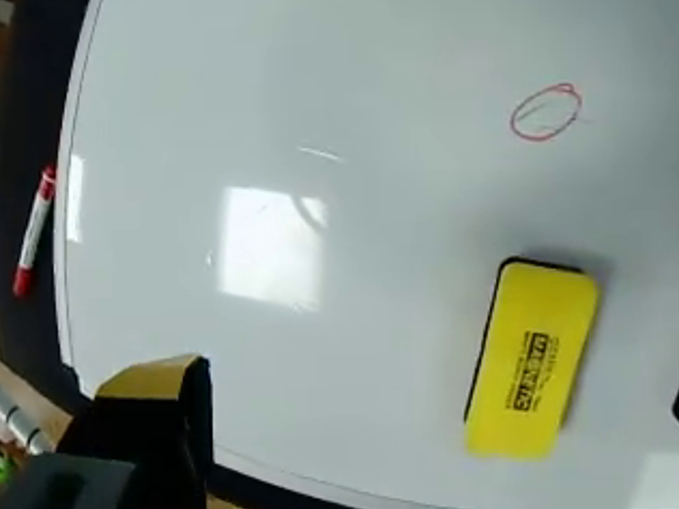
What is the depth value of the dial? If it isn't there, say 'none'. none
Along the viewing direction, how far away is the eraser? If it isn't there, say 'none'. 20.9 centimeters
